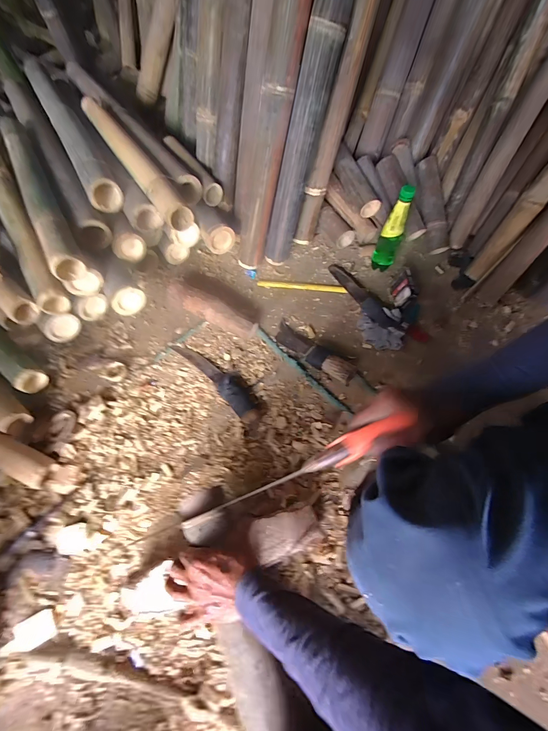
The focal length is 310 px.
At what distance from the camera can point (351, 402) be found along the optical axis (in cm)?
68.1

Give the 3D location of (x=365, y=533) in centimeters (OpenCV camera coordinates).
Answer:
(6.7, 12.4, 22.7)

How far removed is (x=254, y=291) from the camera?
83.5 cm

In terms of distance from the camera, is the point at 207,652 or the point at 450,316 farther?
the point at 450,316

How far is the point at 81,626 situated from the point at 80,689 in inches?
3.11

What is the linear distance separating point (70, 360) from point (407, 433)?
2.553 ft

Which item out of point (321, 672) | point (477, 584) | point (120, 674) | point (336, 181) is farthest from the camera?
point (336, 181)

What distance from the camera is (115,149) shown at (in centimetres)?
77.6

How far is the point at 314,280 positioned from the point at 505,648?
77.6 cm

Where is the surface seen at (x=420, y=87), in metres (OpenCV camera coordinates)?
(0.423, -0.801, 0.886)

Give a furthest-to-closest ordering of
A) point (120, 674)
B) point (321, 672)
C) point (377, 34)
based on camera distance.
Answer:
point (377, 34) → point (120, 674) → point (321, 672)

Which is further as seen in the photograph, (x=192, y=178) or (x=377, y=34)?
(x=377, y=34)

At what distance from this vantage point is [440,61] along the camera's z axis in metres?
0.867

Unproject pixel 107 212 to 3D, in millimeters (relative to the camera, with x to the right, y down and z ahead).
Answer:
(-389, -357, 717)

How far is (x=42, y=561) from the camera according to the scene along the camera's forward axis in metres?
0.550

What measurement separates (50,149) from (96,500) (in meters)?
0.902

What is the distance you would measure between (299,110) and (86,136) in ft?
1.846

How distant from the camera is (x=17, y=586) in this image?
0.536 metres

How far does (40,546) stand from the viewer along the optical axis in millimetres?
561

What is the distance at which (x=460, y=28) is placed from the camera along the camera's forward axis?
0.830m

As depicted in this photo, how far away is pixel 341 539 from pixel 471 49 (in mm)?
1315

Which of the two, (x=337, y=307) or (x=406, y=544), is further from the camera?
(x=337, y=307)

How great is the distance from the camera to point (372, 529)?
0.221m
